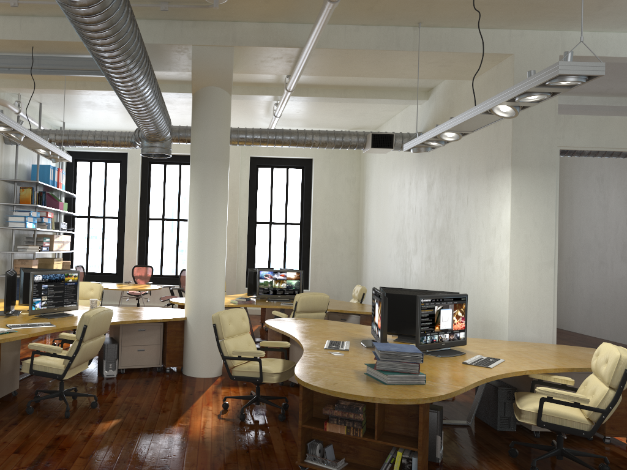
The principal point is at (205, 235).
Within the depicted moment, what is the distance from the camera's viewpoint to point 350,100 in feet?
31.1

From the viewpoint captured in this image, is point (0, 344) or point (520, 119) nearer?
point (0, 344)

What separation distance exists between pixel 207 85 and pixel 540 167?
419 cm

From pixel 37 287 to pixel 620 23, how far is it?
7506 mm

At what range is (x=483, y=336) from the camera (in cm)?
711

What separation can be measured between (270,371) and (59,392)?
210 centimetres

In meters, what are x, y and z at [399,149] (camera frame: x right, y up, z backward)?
(3.40, 1.49, -9.49)

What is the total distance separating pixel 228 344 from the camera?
5394 mm

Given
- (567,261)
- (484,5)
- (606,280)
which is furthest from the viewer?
(567,261)

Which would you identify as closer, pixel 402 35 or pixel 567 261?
pixel 402 35

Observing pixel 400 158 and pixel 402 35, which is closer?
pixel 402 35

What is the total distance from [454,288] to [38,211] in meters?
7.81

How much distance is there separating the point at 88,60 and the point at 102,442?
16.0ft

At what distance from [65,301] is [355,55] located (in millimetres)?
4788

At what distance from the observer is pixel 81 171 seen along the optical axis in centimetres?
1927

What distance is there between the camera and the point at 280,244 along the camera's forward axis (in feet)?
70.6

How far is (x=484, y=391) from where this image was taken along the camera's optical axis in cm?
548

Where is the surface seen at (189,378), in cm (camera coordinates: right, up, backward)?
(-19, -180, -681)

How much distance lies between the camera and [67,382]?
643cm

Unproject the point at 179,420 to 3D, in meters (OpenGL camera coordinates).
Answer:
(-0.24, -1.77, -5.19)

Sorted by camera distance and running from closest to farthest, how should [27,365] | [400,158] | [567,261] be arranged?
[27,365], [400,158], [567,261]

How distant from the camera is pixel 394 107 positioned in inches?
408

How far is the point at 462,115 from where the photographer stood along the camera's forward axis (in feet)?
16.3
